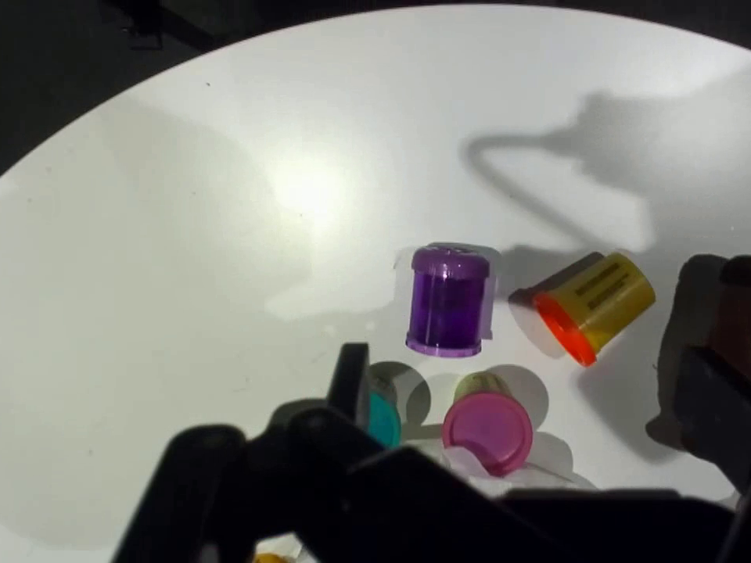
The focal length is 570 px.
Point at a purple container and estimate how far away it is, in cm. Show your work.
Position in the image: (450, 268)
Edge pixels: (443, 356), (452, 247)
Apparent size = √((452 − 443)² + (356 − 247)²) = 109 px
True size ≈ 6.3 cm
Depth = focal length × true size / apparent size = 570 × 6.3 / 109 = 32.9 cm
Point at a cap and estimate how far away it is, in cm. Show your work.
Position in the image: (486, 424)
Edge pixels: (452, 405), (528, 452)
Apparent size = √((528 − 452)² + (452 − 405)²) = 89 px
True size ≈ 5.1 cm
Depth = focal length × true size / apparent size = 570 × 5.1 / 89 = 32.7 cm
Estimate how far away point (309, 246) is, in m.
0.368
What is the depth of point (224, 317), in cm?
38.1
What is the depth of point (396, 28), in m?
0.341
